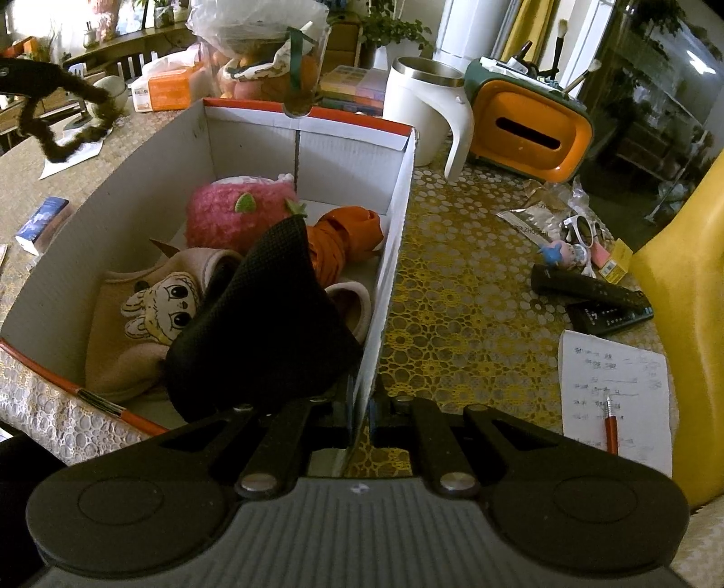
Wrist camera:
| the pink plush depth (from camera) (inches) | 8 |
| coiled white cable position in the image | no coiled white cable visible |
| the spot at x=242, y=146/the pen closer to camera | pen |
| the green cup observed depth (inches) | no green cup in view |
